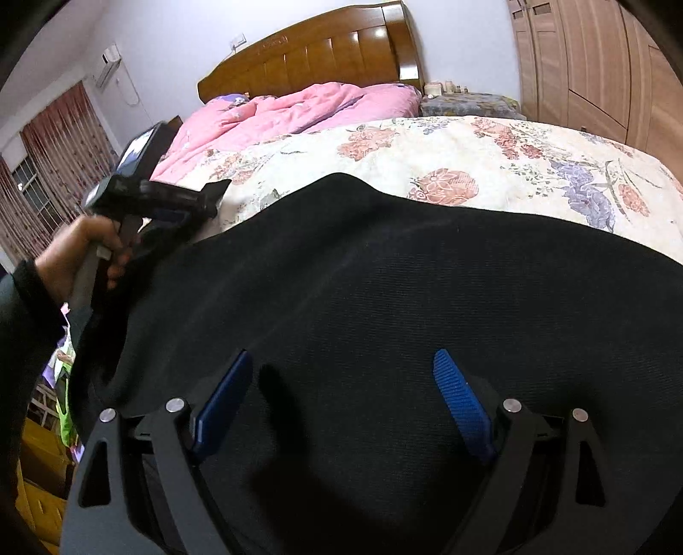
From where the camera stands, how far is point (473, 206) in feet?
0.628

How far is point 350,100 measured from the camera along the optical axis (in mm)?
1010

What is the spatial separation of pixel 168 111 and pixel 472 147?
3248 millimetres

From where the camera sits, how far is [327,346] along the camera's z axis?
0.138 meters

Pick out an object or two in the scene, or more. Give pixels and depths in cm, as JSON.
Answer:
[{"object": "pink quilt", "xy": [290, 111], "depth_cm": 93.8}, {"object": "wooden headboard", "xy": [316, 56], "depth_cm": 119.7}, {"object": "pants", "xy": [384, 290], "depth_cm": 14.6}]

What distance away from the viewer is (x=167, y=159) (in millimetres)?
1051

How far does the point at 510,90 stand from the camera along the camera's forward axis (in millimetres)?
1049

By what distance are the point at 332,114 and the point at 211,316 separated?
3.469ft

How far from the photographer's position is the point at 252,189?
339 millimetres

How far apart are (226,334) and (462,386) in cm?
14.6

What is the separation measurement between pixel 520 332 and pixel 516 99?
71.43 inches

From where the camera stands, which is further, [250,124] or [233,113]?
[233,113]

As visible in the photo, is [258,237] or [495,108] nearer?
[258,237]

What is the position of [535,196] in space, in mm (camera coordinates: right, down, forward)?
(169, -76, 178)

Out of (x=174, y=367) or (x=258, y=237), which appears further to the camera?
(x=258, y=237)

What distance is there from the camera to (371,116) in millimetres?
835

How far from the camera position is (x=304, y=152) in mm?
373

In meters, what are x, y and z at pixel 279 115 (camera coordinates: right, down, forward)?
(-0.280, -0.724, 0.954)
